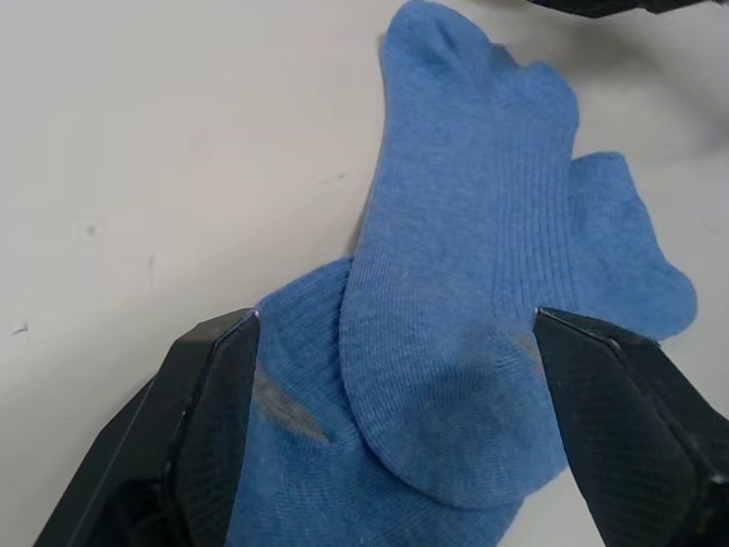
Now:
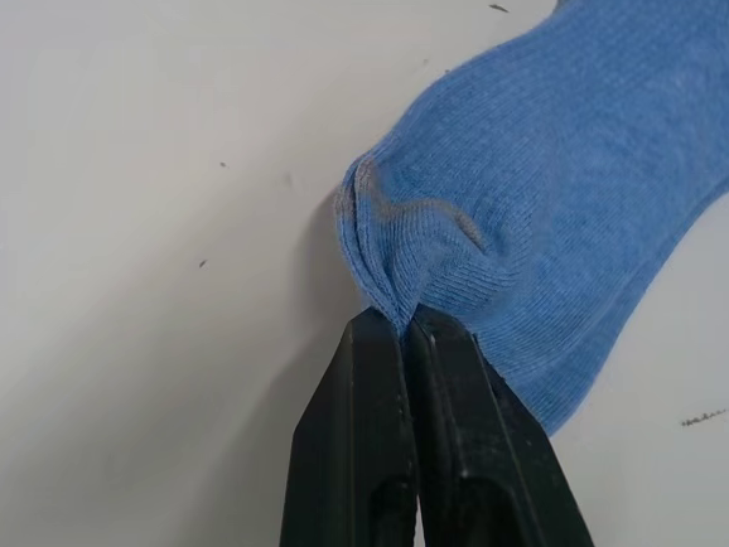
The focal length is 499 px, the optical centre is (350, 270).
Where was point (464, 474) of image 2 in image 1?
on the gripper
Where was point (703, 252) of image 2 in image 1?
hidden
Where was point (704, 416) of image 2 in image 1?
out of view
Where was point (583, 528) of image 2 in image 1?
on the gripper
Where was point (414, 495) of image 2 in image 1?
on the gripper
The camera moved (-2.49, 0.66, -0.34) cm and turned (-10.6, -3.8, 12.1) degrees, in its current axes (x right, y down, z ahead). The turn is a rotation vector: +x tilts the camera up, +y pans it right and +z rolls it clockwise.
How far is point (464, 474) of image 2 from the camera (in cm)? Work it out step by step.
Same point in image 1: it moves with the camera, so can't triangulate
Depth by eye: about 5.8 cm
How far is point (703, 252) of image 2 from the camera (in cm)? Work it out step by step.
Same point in image 1: hidden, so can't triangulate
Depth by eye: about 14.9 cm
